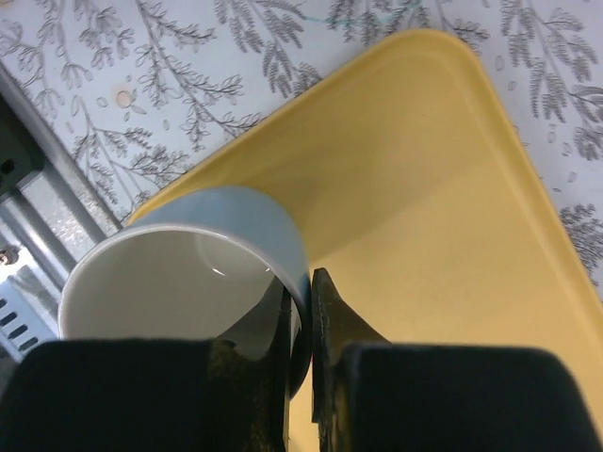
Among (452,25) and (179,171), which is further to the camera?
(179,171)

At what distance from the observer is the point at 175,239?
0.560ft

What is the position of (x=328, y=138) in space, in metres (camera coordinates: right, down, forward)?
(0.013, -0.049, 0.199)

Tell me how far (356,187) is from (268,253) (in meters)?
0.109

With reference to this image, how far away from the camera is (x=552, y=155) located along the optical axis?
0.193 meters

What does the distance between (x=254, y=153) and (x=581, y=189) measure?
0.582ft

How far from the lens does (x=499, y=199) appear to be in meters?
0.198

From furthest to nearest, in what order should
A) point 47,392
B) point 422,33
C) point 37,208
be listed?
point 37,208 > point 422,33 > point 47,392

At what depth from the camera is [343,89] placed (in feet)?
0.622

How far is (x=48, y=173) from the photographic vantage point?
0.222 m

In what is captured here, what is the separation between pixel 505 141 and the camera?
187 mm

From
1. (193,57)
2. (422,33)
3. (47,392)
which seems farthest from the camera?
(193,57)

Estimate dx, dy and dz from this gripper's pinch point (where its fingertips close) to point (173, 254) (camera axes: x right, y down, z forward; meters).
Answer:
(-0.060, -0.007, 0.020)

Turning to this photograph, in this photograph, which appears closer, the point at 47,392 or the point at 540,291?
the point at 47,392

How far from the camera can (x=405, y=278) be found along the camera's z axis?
0.704 feet

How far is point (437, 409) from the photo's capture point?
29 millimetres

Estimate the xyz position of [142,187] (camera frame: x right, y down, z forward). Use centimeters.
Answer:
(-9.6, -2.5, 21.9)

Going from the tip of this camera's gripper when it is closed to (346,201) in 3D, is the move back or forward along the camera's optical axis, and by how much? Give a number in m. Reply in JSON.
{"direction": "forward", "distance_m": 0.057}

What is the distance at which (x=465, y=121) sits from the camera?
0.623 feet

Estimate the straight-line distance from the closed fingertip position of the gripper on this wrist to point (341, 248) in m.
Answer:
0.069

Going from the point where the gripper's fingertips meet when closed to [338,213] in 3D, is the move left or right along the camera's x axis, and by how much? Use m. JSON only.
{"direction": "right", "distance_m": 0.020}

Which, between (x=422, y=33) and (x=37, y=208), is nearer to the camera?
(x=422, y=33)

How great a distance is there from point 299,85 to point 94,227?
0.152 m

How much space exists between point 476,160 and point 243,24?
14.2 cm

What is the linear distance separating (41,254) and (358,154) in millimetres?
210

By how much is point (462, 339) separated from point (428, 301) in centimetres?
3.2

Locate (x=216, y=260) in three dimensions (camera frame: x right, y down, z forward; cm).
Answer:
(-4.5, 1.5, 18.8)
